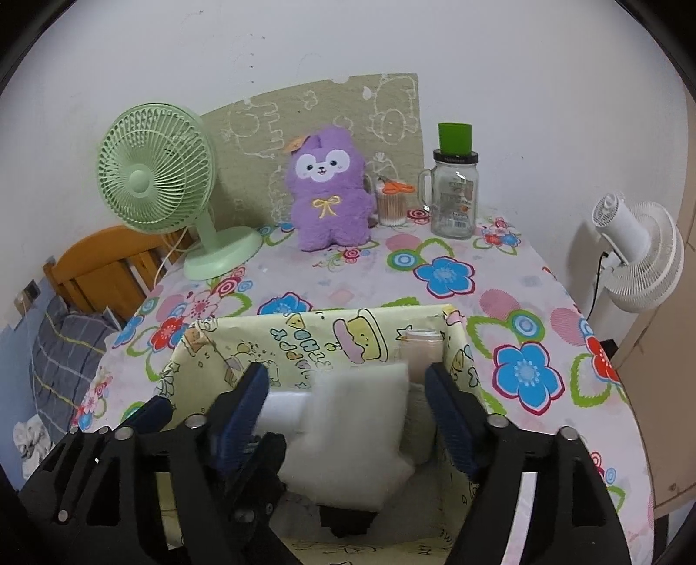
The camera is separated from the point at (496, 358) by 23 cm.
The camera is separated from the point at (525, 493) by 13 cm.
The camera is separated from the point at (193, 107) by 37 cm.
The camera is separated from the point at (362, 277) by 36 cm.
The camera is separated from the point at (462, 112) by 38 cm.
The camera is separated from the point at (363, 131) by 42 cm.
